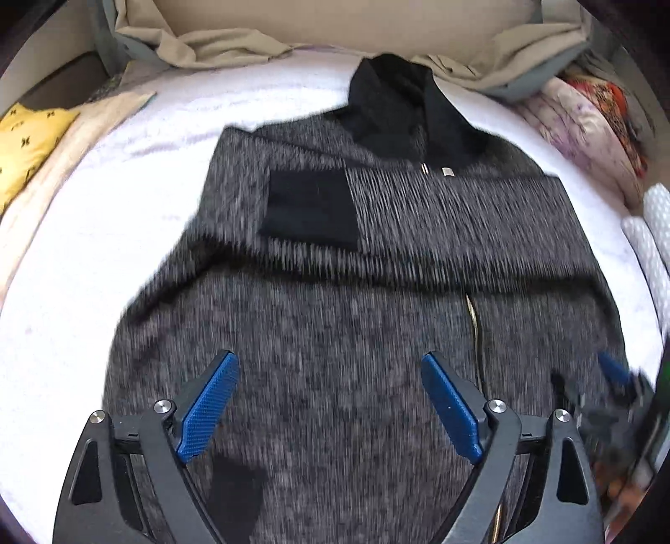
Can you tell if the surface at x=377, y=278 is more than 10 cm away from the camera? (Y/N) Y
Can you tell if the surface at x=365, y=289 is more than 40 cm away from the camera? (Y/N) N
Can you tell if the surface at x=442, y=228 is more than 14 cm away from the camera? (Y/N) Y
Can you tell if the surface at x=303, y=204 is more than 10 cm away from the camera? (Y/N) Y
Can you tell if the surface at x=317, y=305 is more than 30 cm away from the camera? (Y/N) N
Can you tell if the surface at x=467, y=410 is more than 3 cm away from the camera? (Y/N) Y
